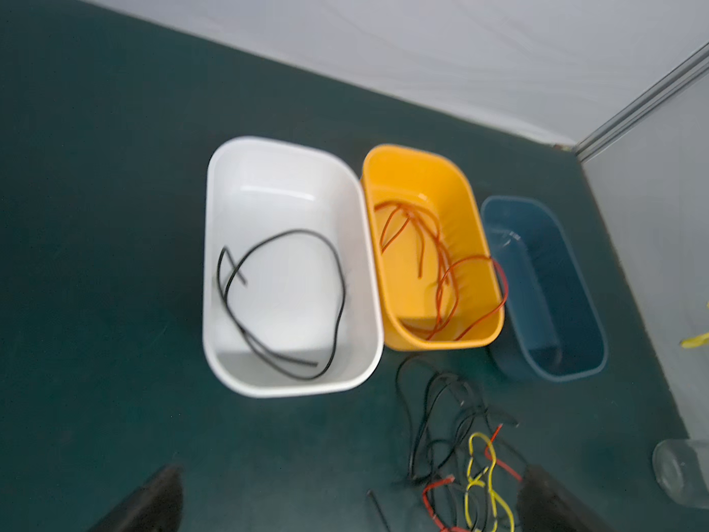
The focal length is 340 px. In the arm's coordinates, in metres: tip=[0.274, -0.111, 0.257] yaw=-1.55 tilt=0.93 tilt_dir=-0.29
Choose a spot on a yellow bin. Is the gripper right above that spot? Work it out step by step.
Yellow bin: pixel (413, 176)
Where the gripper would land: (239, 464)
Error right in the image ≈ 0.192 m
Error up in the image ≈ 0.339 m
Image right, in the arm's axes = (cos(yaw), sin(yaw)) = (cos(-1.55), sin(-1.55)) = (0.021, -1.000)
Image up, in the arm's axes = (-sin(yaw), cos(yaw)) = (1.000, 0.021)
Move = error right × image right + error up × image up = 0.192 × (0.021, -1.000) + 0.339 × (1.000, 0.021) = (0.343, -0.185) m
New position = tip + move = (0.274, -0.111) + (0.343, -0.185) = (0.617, -0.296) m
Distance to move = √(0.343² + (-0.185)²) = 0.390 m
Lined up (within 0.02 m)? 0.390 ≥ 0.02, so no
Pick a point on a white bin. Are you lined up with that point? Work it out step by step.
White bin: pixel (281, 187)
Where the gripper would land: (239, 464)
Error right in the image ≈ 0.014 m
Error up in the image ≈ 0.282 m
Image right, in the arm's axes = (cos(yaw), sin(yaw)) = (cos(-1.55), sin(-1.55)) = (0.021, -1.000)
Image up, in the arm's axes = (-sin(yaw), cos(yaw)) = (1.000, 0.021)
Move = error right × image right + error up × image up = 0.014 × (0.021, -1.000) + 0.282 × (1.000, 0.021) = (0.282, -0.008) m
New position = tip + move = (0.274, -0.111) + (0.282, -0.008) = (0.556, -0.119) m
Distance to move = √(0.282² + (-0.008)²) = 0.282 m
Lined up (within 0.02 m)? 0.282 ≥ 0.02, so no
